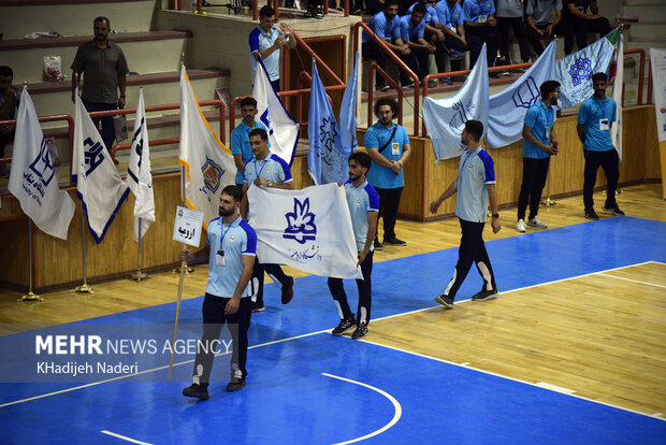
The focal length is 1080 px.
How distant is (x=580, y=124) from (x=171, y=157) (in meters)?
6.82

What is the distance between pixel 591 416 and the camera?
934cm

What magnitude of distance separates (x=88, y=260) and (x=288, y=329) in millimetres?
3191

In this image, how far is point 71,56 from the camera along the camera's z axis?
17297 millimetres

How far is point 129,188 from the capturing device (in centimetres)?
1364

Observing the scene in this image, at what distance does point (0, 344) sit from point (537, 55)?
15471mm

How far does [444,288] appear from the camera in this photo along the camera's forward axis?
13594 mm

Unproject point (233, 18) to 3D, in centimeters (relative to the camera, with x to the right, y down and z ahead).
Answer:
(-167, -342, 1811)

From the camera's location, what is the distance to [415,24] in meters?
21.0

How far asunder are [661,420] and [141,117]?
7217 millimetres

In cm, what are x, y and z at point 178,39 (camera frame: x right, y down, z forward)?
(-265, -315, 1853)

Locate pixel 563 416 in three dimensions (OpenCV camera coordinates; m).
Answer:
(2.00, 1.68, 9.34)

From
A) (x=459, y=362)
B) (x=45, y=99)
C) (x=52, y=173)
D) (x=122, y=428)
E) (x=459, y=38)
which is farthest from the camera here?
(x=459, y=38)

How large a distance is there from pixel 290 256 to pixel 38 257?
362 centimetres

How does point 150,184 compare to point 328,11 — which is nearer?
point 150,184

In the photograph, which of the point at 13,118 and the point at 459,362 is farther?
the point at 13,118

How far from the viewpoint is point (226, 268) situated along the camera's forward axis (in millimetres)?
9430

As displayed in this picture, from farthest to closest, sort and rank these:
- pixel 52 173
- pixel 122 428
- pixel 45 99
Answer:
1. pixel 45 99
2. pixel 52 173
3. pixel 122 428

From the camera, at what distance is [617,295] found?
13312 millimetres

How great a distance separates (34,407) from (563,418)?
4621mm

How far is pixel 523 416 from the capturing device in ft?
30.6

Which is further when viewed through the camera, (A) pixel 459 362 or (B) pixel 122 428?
(A) pixel 459 362

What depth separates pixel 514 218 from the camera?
1766 centimetres
